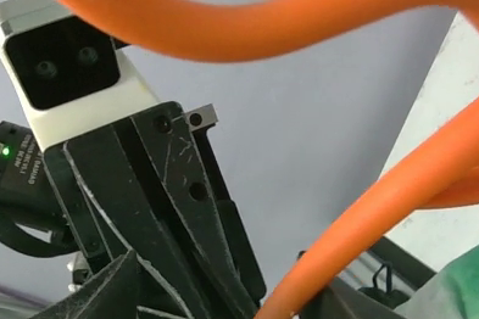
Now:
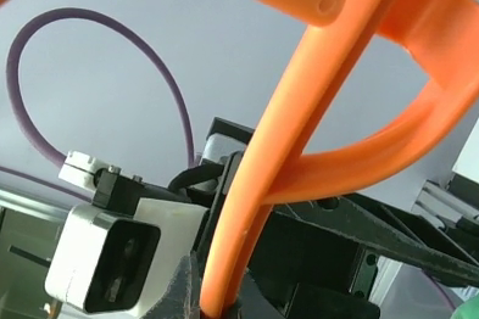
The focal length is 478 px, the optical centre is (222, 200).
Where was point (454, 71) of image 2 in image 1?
moved
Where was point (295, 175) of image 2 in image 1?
moved
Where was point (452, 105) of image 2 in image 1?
moved
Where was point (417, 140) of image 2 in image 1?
moved
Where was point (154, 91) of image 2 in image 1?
hidden
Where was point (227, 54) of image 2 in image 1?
hidden
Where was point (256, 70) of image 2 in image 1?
hidden
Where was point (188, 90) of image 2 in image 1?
hidden
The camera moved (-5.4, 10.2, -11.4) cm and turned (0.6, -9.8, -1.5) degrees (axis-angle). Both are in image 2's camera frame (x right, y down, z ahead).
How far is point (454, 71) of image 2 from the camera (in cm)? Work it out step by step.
In image 1: it moved, so can't triangulate
Depth ≈ 7.6 cm
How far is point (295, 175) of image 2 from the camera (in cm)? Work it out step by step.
In image 1: it moved, so can't triangulate
Depth ≈ 8.3 cm
